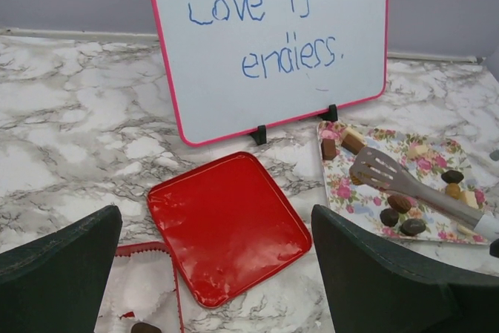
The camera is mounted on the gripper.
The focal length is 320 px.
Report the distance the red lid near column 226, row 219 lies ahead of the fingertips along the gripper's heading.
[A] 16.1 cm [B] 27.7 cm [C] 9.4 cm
[A] 16.1 cm
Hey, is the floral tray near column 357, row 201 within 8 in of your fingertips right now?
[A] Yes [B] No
[B] No
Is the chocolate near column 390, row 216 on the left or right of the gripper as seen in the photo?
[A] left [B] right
[B] right
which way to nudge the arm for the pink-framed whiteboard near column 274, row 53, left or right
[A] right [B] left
[A] right
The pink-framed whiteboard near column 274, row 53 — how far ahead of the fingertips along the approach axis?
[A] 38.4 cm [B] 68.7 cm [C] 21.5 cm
[A] 38.4 cm
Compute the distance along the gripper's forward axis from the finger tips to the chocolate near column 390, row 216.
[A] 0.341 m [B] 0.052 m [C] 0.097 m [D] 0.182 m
[D] 0.182 m
